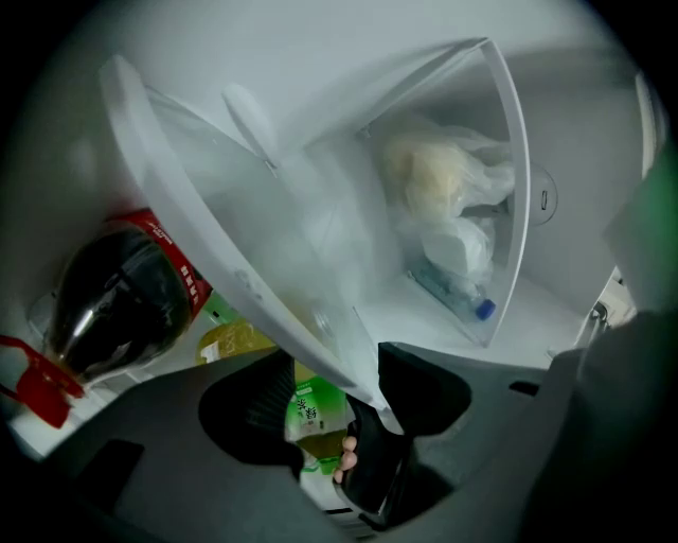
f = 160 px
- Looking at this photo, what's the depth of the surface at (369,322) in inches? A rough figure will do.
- Looks like 15in.
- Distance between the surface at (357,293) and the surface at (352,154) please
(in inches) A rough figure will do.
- Somewhere around 13in.
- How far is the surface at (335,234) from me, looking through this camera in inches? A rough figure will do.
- The camera is 14in from the surface at (335,234).
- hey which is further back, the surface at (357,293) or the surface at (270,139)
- It would be the surface at (357,293).
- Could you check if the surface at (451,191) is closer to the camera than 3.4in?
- nope
